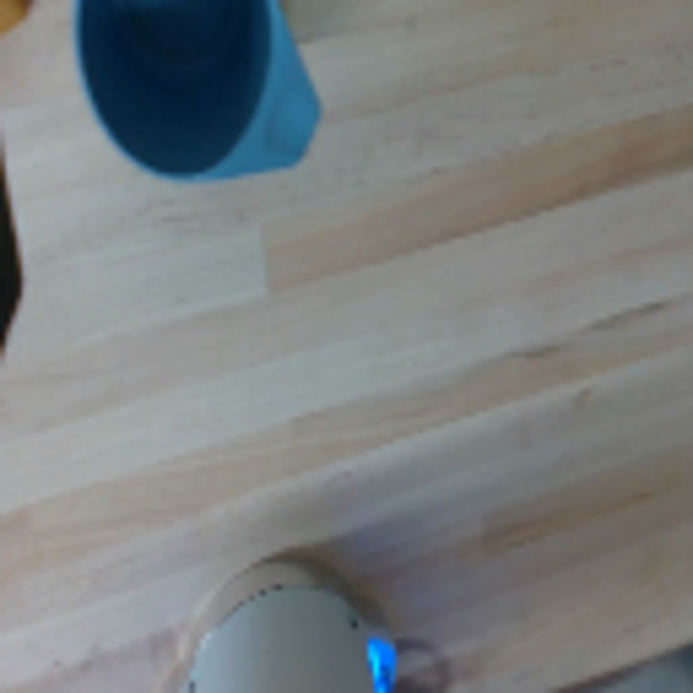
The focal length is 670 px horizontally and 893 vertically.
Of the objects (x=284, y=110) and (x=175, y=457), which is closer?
(x=284, y=110)

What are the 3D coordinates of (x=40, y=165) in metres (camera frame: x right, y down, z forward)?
(-0.162, -0.071, 0.357)

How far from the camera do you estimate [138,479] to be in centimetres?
43.6

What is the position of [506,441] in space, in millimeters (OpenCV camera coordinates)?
(117, 53, 494)

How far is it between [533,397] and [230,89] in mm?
276

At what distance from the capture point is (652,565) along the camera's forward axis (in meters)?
0.58

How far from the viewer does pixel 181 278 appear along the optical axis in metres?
0.40

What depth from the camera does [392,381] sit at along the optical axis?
454mm

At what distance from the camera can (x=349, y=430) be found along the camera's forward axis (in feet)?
1.51

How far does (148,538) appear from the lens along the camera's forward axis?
0.45m

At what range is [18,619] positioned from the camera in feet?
1.49

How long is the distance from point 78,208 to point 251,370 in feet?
0.41

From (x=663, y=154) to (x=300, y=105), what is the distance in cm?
26.7

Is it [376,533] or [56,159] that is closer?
[56,159]

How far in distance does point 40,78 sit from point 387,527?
0.32m

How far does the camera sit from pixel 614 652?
606 millimetres

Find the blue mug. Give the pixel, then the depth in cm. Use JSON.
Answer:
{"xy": [192, 83], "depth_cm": 35.2}

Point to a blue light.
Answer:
[381, 663]
